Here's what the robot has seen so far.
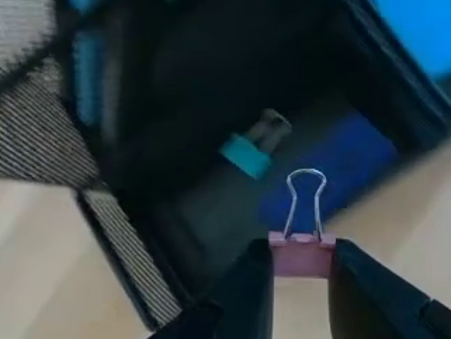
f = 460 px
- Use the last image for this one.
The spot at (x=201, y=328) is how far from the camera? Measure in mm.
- 64 mm
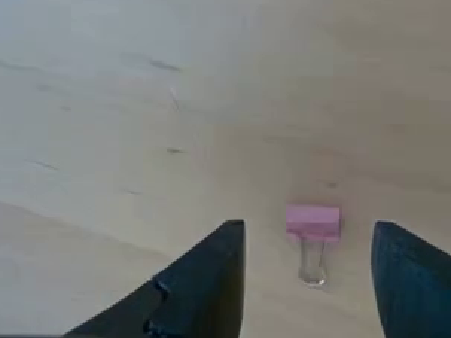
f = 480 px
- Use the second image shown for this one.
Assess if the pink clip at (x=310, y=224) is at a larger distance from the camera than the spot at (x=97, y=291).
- no
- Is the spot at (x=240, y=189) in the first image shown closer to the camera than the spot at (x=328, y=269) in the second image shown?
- no
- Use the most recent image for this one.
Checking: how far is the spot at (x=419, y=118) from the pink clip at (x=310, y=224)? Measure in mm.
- 43 mm
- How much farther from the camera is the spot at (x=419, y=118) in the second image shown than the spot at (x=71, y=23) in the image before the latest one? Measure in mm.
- 21 mm
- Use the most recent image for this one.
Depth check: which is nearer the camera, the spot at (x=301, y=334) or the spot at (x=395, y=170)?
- the spot at (x=395, y=170)
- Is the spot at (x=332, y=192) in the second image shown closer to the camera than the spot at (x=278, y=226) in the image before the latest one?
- yes
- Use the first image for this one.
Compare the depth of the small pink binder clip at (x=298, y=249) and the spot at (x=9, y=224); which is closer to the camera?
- the small pink binder clip at (x=298, y=249)
